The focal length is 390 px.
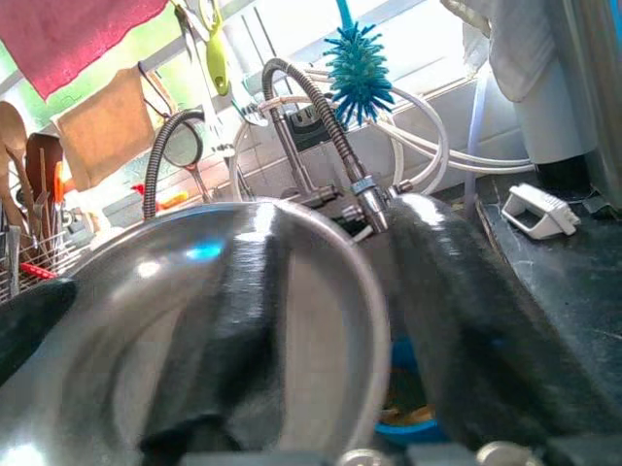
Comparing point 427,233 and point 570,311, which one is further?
point 570,311

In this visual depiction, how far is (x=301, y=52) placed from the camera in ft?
1.79

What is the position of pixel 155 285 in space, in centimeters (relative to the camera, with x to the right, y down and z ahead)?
(-8.3, 3.2, 21.1)

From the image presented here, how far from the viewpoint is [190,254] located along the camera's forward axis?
21.2 cm

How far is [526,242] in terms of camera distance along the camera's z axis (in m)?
0.31

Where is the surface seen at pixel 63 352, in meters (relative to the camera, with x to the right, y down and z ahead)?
(-0.119, 0.061, 0.188)

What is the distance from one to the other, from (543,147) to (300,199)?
0.984ft

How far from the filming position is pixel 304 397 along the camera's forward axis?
14.8 centimetres

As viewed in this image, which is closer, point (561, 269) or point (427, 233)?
point (427, 233)

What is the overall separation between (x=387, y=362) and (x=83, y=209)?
704mm

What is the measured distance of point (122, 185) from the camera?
0.81 metres

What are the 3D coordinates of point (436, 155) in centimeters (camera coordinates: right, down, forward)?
(11.9, -6.7, 35.6)

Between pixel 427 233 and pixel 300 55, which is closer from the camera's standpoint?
pixel 427 233

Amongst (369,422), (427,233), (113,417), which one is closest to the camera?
(427,233)

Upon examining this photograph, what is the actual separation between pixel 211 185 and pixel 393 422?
0.45 meters

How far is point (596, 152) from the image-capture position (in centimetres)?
28.5

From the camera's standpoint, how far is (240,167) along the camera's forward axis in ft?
1.92

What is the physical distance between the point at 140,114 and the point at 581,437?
697mm

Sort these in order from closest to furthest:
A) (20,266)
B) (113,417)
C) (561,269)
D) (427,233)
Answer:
(427,233)
(113,417)
(561,269)
(20,266)

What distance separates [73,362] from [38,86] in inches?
26.46

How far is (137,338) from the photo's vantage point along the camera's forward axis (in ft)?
0.66

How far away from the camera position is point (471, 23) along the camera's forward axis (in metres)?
0.40

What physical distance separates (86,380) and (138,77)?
557 mm
